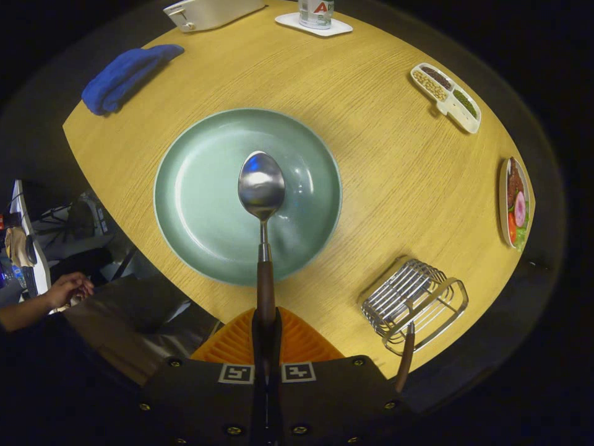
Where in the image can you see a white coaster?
(338, 29)

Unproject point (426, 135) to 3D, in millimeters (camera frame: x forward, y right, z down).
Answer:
(226, 194, -145)

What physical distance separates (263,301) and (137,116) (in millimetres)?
351

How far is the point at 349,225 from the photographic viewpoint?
9.23 inches

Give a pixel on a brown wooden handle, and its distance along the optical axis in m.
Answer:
[266,287], 0.133 m

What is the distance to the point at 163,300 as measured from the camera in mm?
384

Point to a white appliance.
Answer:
(208, 13)

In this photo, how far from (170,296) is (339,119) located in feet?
1.839

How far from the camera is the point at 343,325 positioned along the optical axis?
24.8cm

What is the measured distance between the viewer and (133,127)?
20.3cm

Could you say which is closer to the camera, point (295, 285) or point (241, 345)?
point (241, 345)

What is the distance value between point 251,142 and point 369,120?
15.4 centimetres

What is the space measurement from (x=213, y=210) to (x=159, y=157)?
0.122 m

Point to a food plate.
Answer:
(515, 201)

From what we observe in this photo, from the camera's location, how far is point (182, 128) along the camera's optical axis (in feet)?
0.689

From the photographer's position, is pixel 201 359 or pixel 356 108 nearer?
pixel 201 359

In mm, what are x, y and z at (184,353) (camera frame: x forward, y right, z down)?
(256, -198, 278)

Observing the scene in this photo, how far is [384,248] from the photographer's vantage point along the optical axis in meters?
0.239

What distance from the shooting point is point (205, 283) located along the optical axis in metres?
0.236

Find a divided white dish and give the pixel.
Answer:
[446, 98]

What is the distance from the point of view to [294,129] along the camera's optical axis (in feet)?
0.667

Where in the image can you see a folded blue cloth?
(124, 77)

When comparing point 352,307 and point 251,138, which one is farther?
point 352,307
